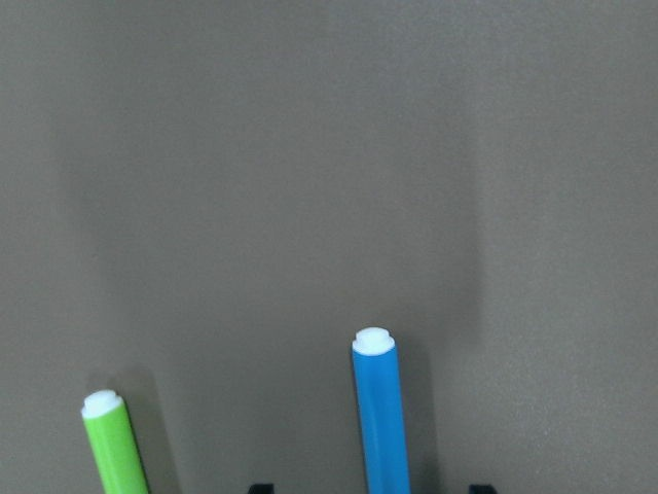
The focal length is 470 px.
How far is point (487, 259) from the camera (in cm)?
16.5
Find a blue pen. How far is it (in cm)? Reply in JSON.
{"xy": [373, 347], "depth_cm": 16.3}
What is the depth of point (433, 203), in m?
0.164
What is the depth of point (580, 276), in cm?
16.3
